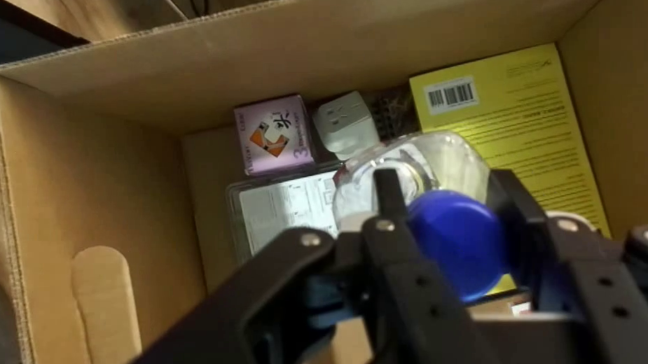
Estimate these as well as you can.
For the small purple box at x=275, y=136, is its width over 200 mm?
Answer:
no
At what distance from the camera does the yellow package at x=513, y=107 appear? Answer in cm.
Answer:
around 47.2 cm
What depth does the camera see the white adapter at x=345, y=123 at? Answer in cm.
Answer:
around 46.4 cm
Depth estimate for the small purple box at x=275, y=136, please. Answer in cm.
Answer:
around 45.7 cm
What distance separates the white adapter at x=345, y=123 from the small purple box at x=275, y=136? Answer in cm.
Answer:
around 6.3 cm
